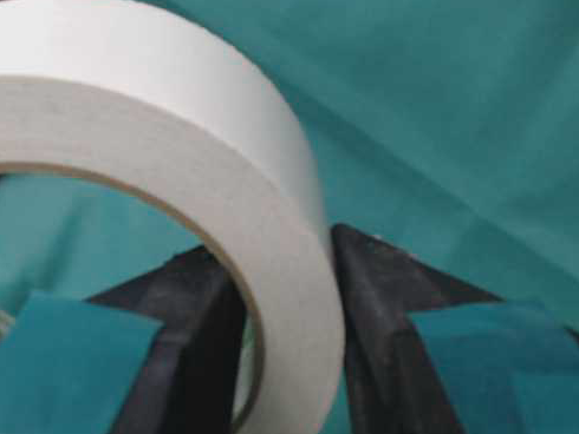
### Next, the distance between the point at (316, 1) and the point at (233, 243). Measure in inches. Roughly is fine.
approx. 12 inches

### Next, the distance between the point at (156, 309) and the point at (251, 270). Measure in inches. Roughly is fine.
approx. 1 inch

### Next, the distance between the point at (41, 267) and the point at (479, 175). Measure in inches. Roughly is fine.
approx. 12 inches

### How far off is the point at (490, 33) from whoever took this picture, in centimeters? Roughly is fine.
approx. 32 centimeters

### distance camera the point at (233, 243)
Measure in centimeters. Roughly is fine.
approx. 12 centimeters

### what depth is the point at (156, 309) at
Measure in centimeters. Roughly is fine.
approx. 10 centimeters

